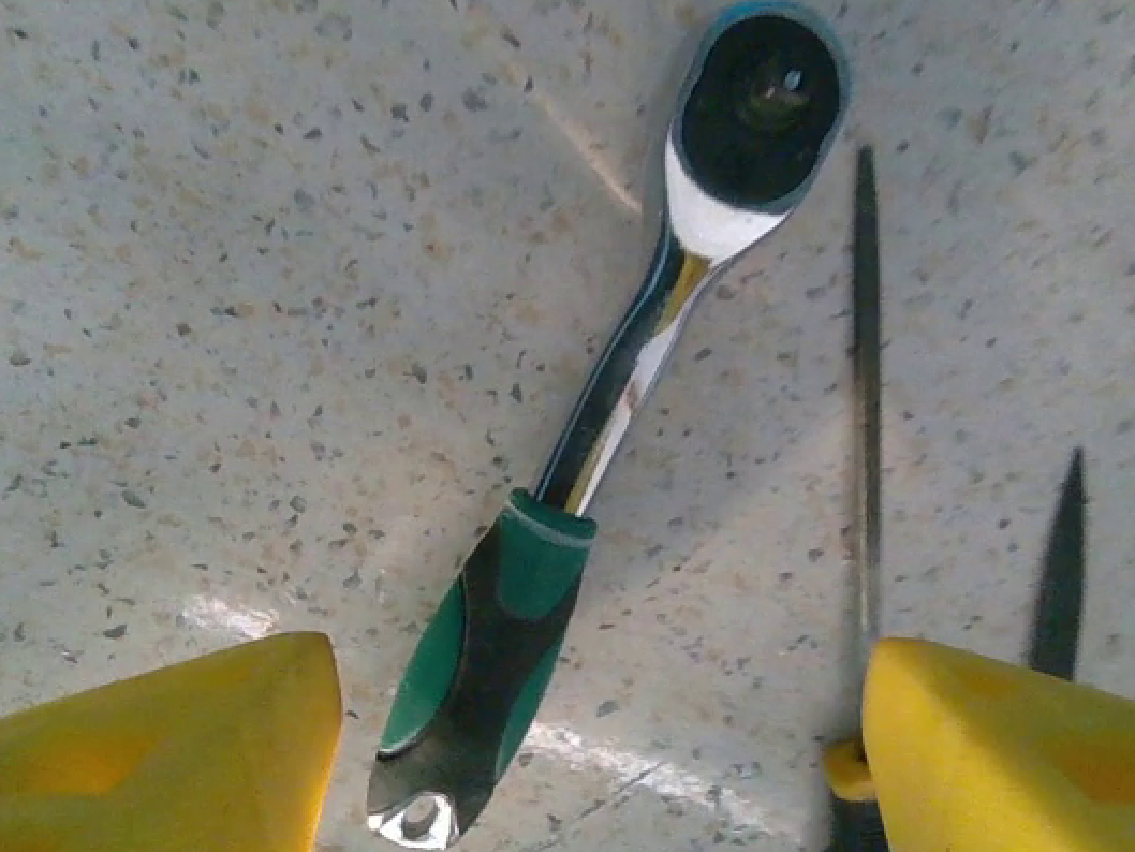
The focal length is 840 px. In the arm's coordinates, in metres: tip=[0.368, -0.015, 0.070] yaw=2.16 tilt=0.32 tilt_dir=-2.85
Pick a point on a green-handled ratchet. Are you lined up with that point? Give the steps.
Green-handled ratchet: at (621, 376)
Spot straight below the gripper: (574, 538)
Offset right in the image ~ 0.009 m
Offset up in the image ~ 0.024 m
Image right, in the arm's axes = (cos(yaw), sin(yaw)) = (cos(2.16), sin(2.16)) = (-0.556, 0.831)
Image up, in the arm's axes = (-sin(yaw), cos(yaw)) = (-0.831, -0.556)
Move = offset right * image right + offset up * image up = 0.009 * (-0.556, 0.831) + 0.024 * (-0.831, -0.556) = (-0.025, -0.006) m
New position = tip + move = (0.368, -0.015) + (-0.025, -0.006) = (0.343, -0.021) m
Distance to move = sqrt((-0.025)**2 + (-0.006)**2) = 0.026 m
Lined up (within 0.02 m)? 0.026 >= 0.02, so no
